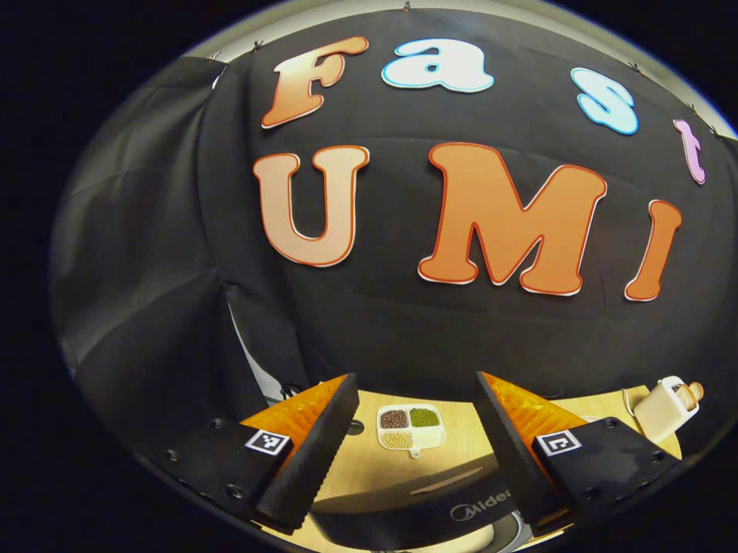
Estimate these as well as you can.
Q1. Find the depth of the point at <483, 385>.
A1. 4.7 inches

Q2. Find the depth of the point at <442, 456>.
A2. 15.7 inches

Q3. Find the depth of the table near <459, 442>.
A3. 17.0 inches

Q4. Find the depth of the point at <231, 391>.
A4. 28.7 inches

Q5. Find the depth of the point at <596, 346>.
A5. 15.9 inches

